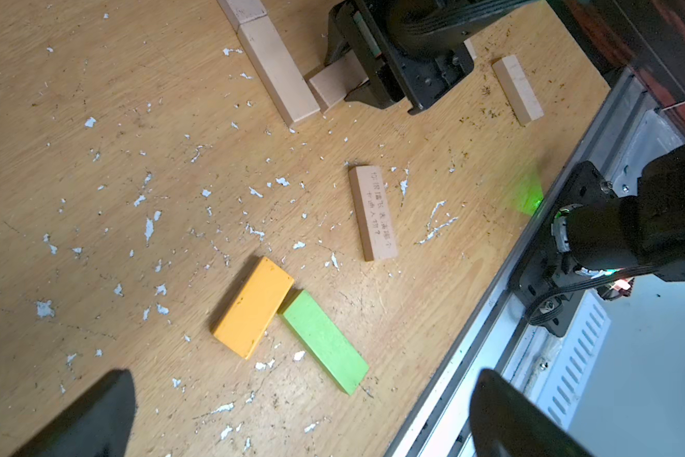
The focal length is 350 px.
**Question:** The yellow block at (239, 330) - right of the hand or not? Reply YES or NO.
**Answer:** NO.

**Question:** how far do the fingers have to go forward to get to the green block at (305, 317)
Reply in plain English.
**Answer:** The green block at (305, 317) lies ahead of the gripper tips, along the gripper axis, by 12.4 cm.

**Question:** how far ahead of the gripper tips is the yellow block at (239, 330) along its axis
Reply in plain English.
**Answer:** Along where the gripper points, the separation between its tips and the yellow block at (239, 330) is 10.7 cm.

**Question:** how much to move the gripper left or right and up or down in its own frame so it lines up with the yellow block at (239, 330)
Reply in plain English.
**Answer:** To center the yellow block at (239, 330) on the tool axis, the gripper moves 3.7 cm left and 9.6 cm down.

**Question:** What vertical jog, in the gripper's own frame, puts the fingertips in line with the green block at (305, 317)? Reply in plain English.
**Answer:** For the arm to point straight at the green block at (305, 317), its up/down shift in the end effector's frame is 10.3 cm down.

